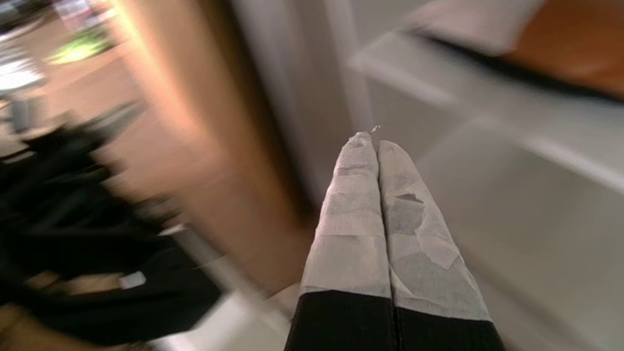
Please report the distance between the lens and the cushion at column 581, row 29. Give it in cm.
~65.3 cm
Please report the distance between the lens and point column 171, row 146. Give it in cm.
~177.3 cm
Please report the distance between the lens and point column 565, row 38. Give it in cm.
~65.8 cm
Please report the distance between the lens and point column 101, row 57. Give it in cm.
~243.3 cm
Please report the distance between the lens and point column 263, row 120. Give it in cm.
~105.5 cm
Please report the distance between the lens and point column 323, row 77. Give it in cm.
~90.0 cm
